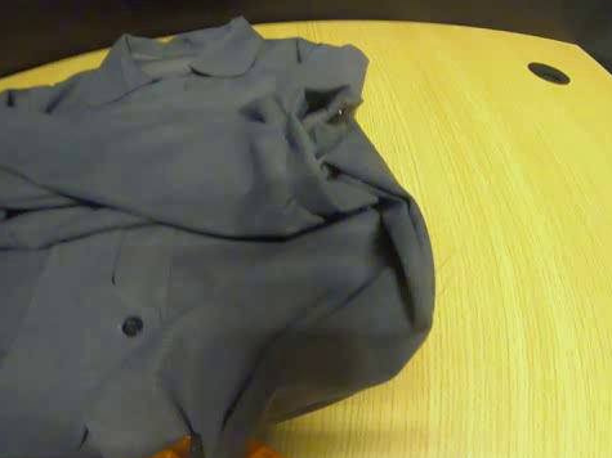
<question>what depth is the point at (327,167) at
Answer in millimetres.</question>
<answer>roughly 296 mm</answer>
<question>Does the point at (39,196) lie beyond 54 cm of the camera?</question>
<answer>no</answer>
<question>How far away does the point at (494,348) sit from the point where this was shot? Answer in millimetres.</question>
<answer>roughly 224 mm</answer>
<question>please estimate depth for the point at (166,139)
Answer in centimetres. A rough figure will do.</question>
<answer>roughly 32 cm</answer>
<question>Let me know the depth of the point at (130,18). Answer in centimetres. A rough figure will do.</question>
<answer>roughly 47 cm</answer>
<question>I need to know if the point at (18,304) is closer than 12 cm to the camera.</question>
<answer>no</answer>
